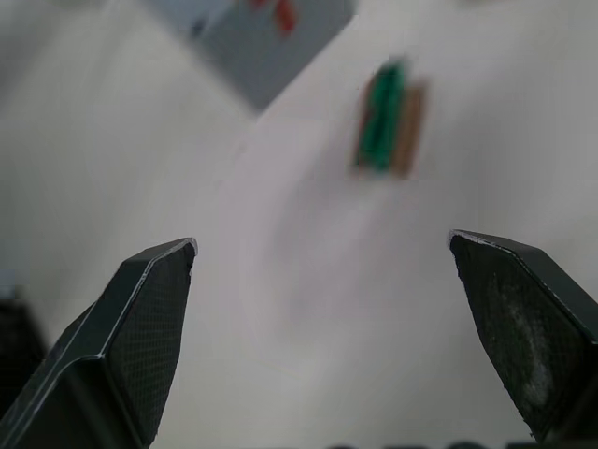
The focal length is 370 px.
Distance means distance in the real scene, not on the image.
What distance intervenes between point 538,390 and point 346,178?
107 mm

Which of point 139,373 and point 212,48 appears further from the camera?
point 212,48

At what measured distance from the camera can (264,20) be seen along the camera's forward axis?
146 mm

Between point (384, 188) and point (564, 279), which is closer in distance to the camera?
point (564, 279)

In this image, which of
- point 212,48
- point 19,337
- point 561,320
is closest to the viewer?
point 561,320

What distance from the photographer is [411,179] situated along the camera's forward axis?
147 mm

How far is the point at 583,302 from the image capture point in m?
0.06

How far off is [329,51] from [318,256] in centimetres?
10.0

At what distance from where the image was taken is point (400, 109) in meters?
0.15

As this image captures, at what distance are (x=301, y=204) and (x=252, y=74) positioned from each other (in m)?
0.06

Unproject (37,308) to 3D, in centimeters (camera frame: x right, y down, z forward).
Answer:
(-15.0, 4.9, 21.0)

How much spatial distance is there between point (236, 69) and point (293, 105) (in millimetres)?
34

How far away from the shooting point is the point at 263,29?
149mm

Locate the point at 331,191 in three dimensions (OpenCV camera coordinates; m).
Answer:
(0.014, -0.013, 0.160)

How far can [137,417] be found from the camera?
0.213 ft

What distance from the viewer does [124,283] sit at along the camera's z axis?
68 mm

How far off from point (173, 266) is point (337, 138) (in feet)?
0.34

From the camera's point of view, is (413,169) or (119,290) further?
(413,169)

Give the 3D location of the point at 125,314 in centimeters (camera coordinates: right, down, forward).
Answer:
(-2.9, 1.6, 6.2)

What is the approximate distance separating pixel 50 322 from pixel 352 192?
7.14 inches

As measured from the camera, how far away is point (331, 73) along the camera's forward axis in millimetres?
175

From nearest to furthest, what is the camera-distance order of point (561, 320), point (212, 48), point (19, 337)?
point (561, 320) → point (212, 48) → point (19, 337)

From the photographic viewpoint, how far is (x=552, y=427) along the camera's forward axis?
0.210 ft
